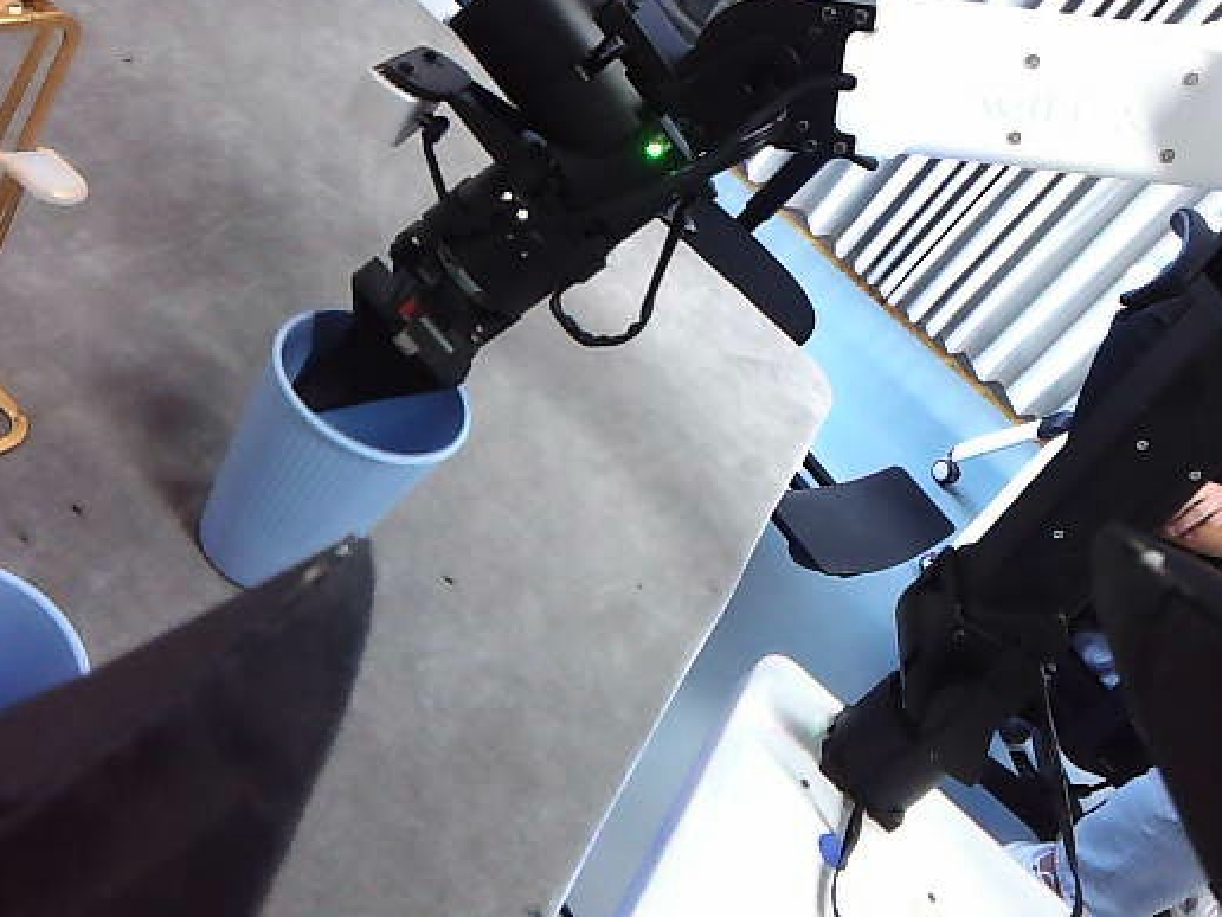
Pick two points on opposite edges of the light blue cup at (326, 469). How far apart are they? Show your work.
True span ~ 6.7 cm
Endpoints: (244, 416), (387, 509)
Span in pixels = sqrt((387 - 244)**2 + (509 - 416)**2) = 171 px
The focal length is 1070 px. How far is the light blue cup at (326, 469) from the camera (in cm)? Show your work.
Depth = focal length * true span / span in pixels = 1070 * 6.7 / 171 = 41.9 cm
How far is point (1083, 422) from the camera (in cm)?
52.8
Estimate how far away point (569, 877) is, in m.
0.459
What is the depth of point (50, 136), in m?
0.571
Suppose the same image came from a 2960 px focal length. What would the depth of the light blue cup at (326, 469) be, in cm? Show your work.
Depth = focal length * true span / span in pixels = 2960 * 6.7 / 171 = 116.0 cm
